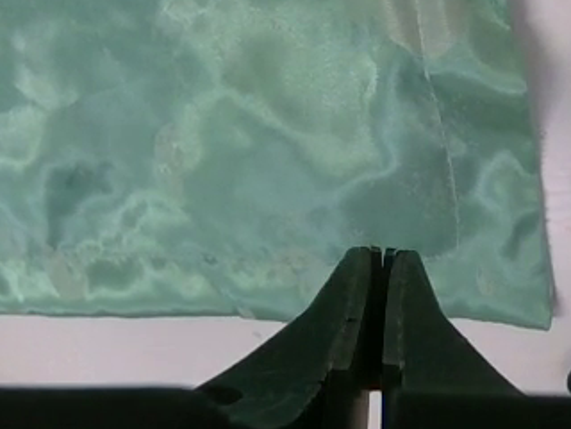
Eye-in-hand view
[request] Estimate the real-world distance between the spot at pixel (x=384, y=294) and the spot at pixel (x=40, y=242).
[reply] About 10 inches apart.
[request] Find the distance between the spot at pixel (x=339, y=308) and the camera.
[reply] Close to 4 inches.
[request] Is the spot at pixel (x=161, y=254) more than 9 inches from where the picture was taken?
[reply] yes
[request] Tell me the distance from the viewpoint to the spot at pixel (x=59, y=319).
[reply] Close to 14 inches.
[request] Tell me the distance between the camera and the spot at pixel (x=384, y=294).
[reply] 5 inches from the camera.
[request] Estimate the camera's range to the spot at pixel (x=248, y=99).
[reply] Depth: 10 inches.
